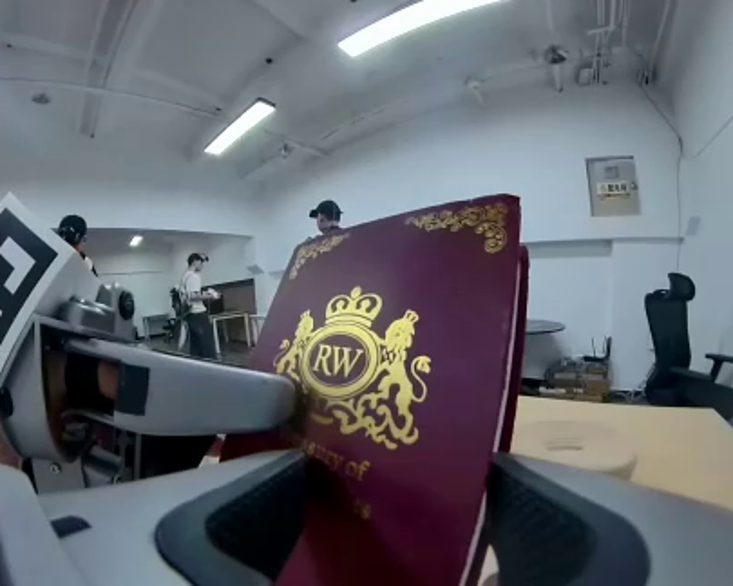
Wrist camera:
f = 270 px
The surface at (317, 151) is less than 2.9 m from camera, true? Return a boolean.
false
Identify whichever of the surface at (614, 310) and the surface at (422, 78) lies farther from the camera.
the surface at (422, 78)
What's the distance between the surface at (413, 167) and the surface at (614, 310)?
2.53 m
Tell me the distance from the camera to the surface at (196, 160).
3.78 m
